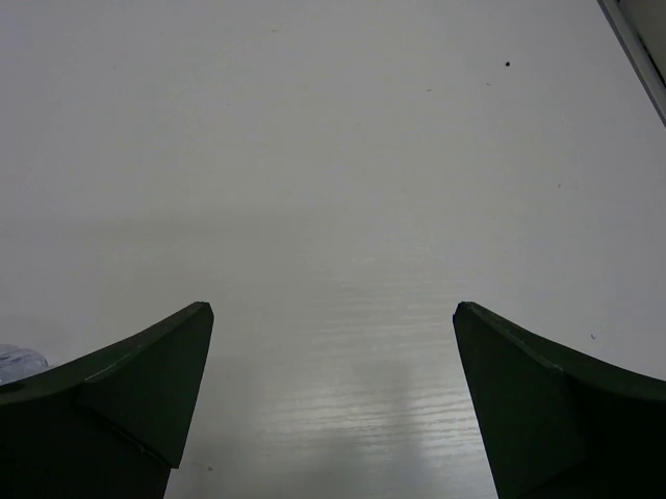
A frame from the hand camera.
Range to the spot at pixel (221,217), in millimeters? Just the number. 252
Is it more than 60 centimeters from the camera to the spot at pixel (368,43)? no
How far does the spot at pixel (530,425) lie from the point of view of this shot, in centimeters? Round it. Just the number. 9
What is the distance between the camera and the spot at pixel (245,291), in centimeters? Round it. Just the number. 23
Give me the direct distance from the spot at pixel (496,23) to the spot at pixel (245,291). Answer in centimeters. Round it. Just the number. 31
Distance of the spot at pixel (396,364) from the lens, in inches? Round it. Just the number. 8
